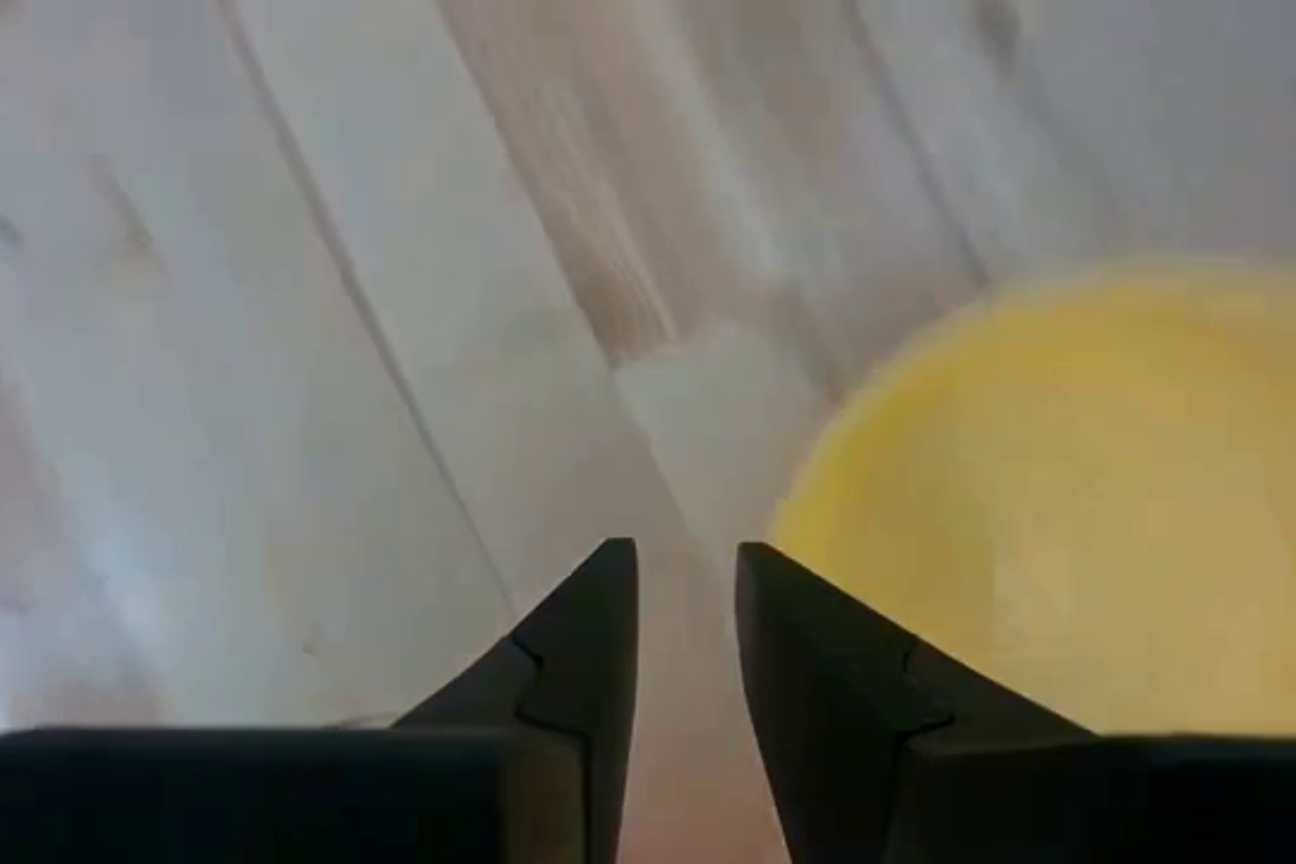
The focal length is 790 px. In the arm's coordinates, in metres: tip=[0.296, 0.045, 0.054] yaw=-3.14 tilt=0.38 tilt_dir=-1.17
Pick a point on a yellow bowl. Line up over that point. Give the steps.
Yellow bowl: pixel (1086, 488)
Where the gripper would land: (709, 520)
Gap right in the image ≈ 0.077 m
Gap up in the image ≈ 0.008 m
Image right, in the arm's axes = (cos(yaw), sin(yaw)) = (cos(-3.14), sin(-3.14)) = (-1.000, -0.002)
Image up, in the arm's axes = (-sin(yaw), cos(yaw)) = (0.002, -1.000)
Move = gap right · image right + gap up · image up = 0.077 · (-1.000, -0.002) + 0.008 · (0.002, -1.000) = (-0.077, -0.008) m
Target = tip + move = (0.296, 0.045) + (-0.077, -0.008) = (0.219, 0.037) m
Distance to move = √((-0.077)² + (-0.008)²) = 0.077 m
Lined up already (within 0.02 m)? 0.077 ≥ 0.02, so no
